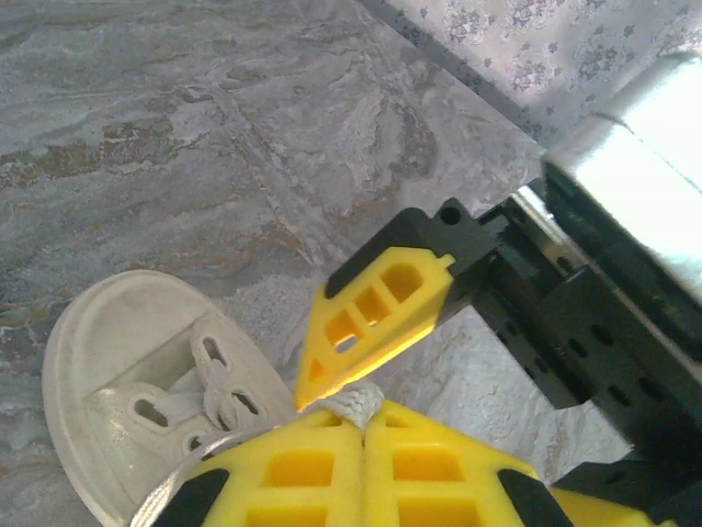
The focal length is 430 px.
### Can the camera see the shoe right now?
Yes.

